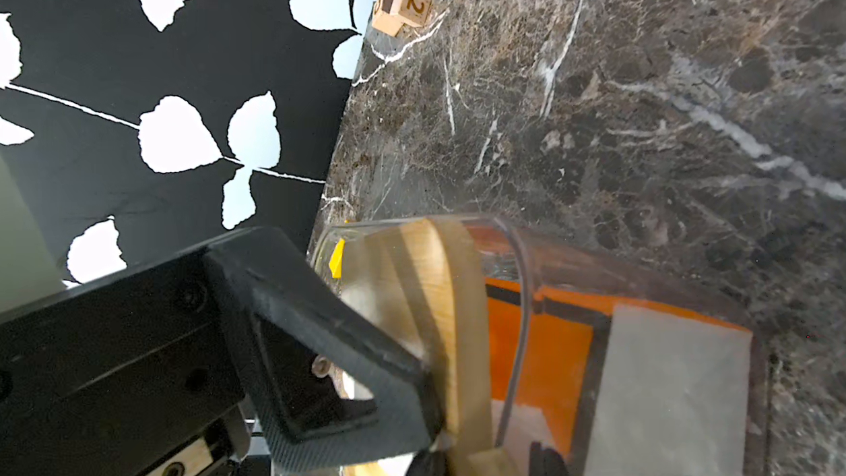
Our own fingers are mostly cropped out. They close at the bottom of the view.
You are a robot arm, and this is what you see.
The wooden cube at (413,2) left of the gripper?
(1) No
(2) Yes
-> 2
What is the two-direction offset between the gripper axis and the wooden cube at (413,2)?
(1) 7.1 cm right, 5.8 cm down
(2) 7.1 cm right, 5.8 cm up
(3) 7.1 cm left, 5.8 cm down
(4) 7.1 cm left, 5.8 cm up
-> 4
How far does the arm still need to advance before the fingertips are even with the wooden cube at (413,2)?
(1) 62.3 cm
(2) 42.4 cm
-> 2
